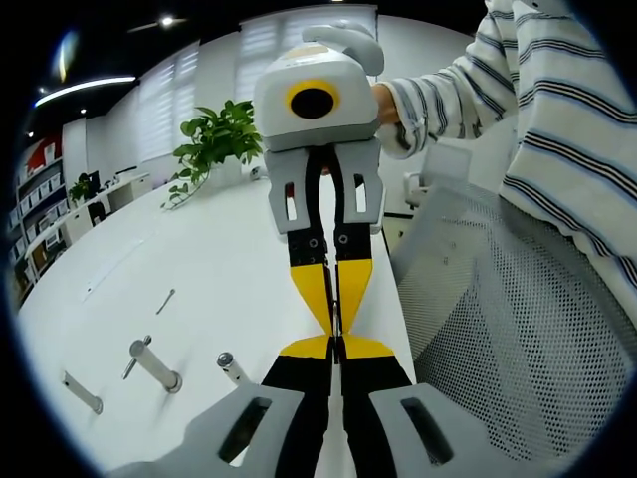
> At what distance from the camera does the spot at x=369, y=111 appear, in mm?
105 millimetres
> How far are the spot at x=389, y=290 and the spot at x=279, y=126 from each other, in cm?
24.1 centimetres
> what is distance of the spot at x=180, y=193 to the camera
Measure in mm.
554 millimetres
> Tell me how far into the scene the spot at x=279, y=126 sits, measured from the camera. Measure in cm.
10.9 centimetres
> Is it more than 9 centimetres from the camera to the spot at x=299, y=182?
yes
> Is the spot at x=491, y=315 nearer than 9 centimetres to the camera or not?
no
